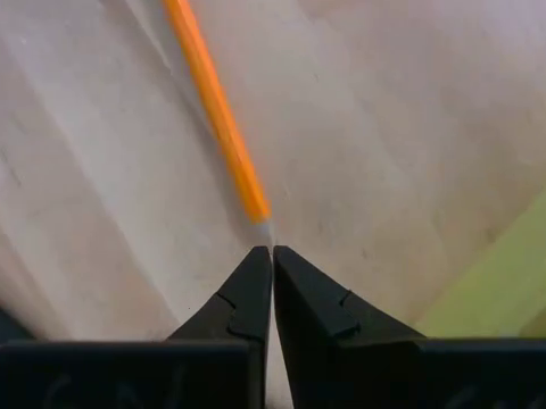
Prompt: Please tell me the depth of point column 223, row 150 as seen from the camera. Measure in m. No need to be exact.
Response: around 0.12 m

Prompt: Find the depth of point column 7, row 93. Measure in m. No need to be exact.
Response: around 0.13 m

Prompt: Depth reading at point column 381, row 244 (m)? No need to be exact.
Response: around 0.12 m

